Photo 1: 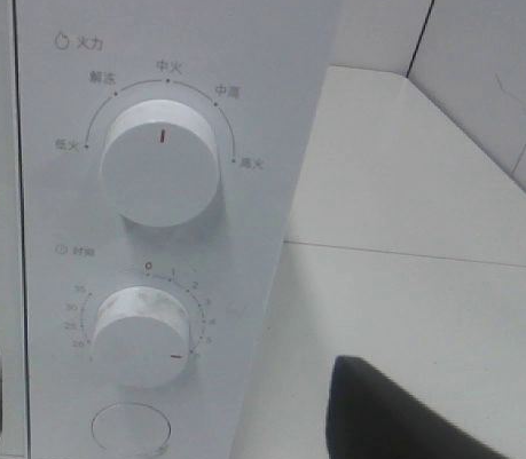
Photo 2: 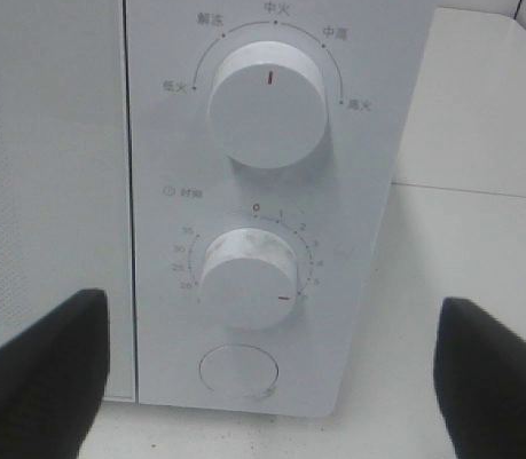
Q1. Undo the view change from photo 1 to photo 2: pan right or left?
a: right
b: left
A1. a

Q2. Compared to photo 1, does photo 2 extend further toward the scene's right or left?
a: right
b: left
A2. b

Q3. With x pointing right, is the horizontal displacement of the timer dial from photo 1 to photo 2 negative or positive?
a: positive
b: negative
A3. a

